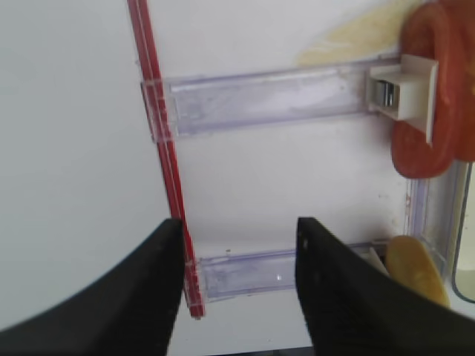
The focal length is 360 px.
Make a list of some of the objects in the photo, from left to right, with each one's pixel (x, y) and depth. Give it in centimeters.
- red plastic strip: [156, 110], 22.4 cm
- clear plastic strip: [205, 105], 22.4 cm
- clear plastic strip: [225, 277], 27.7 cm
- white plastic bracket: [405, 91], 18.1 cm
- orange-brown toy food: [407, 262], 21.0 cm

